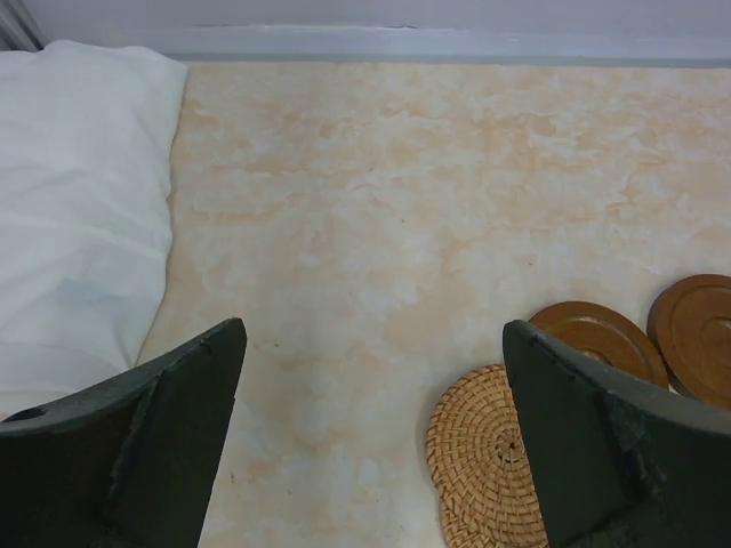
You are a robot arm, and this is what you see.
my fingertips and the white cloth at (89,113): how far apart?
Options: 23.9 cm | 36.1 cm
36.1 cm
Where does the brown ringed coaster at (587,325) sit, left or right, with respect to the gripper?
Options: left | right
right
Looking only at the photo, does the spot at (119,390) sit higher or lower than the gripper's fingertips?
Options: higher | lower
lower
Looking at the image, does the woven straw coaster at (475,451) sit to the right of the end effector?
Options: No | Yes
Yes
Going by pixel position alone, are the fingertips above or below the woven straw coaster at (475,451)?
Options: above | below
above
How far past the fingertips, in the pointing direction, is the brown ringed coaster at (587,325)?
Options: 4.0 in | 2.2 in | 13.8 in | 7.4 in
4.0 in
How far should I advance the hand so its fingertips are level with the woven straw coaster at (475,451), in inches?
0.6 in
